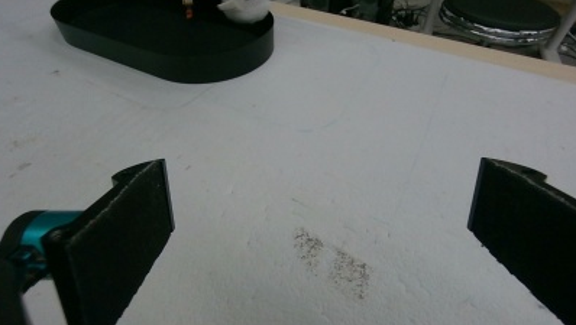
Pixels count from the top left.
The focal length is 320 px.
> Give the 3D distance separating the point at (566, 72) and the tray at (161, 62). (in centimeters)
41cm
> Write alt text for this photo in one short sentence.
Two black gripper jaws are held open over a marked white surface, with a dark rounded tray behind them.
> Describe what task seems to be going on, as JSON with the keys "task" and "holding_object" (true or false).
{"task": "unclear; the open gripper is over a table with a tray nearby", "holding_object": false}
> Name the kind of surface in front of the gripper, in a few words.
A scuffed white tabletop
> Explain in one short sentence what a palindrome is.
A palindrome is a word or phrase that reads the same forwards and backwards, such as "level".
